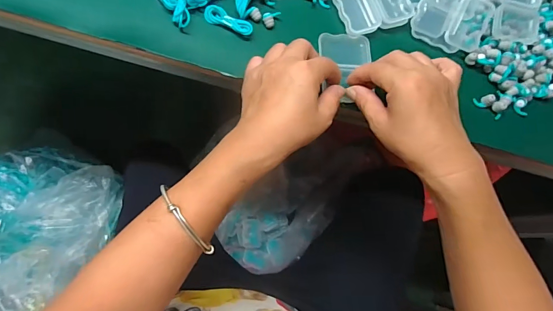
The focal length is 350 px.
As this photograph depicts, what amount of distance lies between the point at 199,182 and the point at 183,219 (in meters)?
0.032

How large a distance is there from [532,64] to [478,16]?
77 mm

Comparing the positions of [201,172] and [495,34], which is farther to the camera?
[495,34]

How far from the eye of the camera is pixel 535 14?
41.7 cm

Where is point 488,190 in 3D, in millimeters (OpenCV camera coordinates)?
(168, 28, 301)

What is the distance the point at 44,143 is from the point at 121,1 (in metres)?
0.789

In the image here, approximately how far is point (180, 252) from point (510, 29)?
0.429 metres

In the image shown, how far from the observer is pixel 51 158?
2.598ft

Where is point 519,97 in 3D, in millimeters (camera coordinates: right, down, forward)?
(267, -66, 418)

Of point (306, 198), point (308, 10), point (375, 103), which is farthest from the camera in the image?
point (306, 198)

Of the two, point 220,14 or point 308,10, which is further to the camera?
point 308,10

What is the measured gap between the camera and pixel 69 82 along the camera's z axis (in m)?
1.093

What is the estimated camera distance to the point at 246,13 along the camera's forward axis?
355mm

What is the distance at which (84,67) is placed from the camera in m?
1.125

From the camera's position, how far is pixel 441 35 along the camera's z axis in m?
0.405

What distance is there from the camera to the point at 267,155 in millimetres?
282

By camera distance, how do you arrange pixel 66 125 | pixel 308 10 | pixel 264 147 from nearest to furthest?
1. pixel 264 147
2. pixel 308 10
3. pixel 66 125

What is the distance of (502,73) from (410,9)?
0.404 ft

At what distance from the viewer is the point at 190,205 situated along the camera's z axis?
0.269 metres

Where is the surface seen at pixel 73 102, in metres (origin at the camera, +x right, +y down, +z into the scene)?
(-0.688, -0.180, 1.114)

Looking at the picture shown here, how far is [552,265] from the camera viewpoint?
120.2 cm

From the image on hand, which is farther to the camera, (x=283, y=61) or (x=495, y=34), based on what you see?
(x=495, y=34)

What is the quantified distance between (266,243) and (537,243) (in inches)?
37.80
